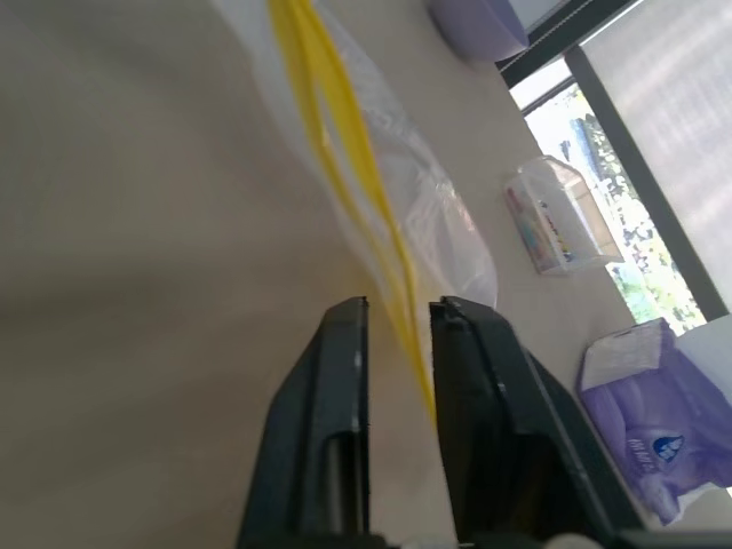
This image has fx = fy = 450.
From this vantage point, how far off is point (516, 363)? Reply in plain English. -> Along the camera's viewing axis, point (516, 363) is 7 cm out.
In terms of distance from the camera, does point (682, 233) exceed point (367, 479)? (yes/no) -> yes
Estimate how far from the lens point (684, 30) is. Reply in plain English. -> Looking through the camera, point (684, 30) is about 68 cm away.
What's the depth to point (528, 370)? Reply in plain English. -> The camera sees point (528, 370) at a depth of 7 cm.
